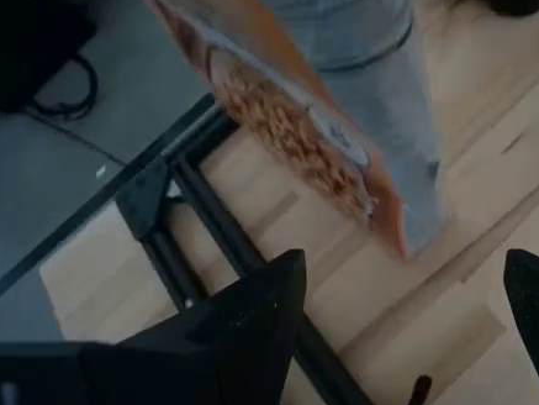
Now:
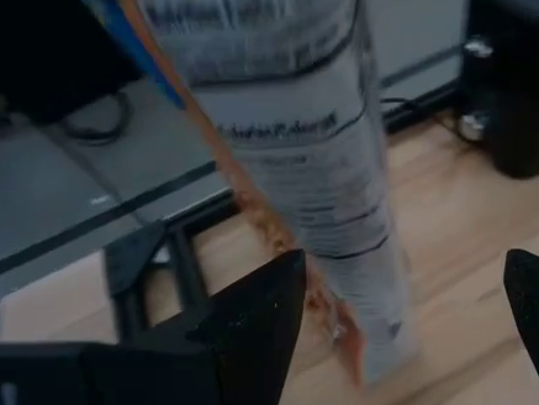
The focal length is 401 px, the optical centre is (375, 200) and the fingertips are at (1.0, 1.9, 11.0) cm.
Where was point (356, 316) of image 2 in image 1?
[389, 183]
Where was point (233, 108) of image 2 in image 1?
out of view
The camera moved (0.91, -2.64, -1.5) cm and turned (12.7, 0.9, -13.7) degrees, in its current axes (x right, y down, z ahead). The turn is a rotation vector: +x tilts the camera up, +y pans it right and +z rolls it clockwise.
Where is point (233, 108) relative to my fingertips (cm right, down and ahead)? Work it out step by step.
In image 1: out of view, so can't triangulate
Depth by eye ≈ 9.6 cm
Right of the camera = (x - centre x) · depth / focal length = (233 - 375) · 9.6 / 401 = -3.4 cm
Down from the camera = (y - centre y) · depth / focal length = (108 - 200) · 9.6 / 401 = -2.2 cm
From the fingertips = (right, down, depth) - fingertips = (-3.4, -2.2, 9.6) - (1.0, 1.9, 11.0) = (-4.4, -4.1, -1.4) cm
Between the fingers? no
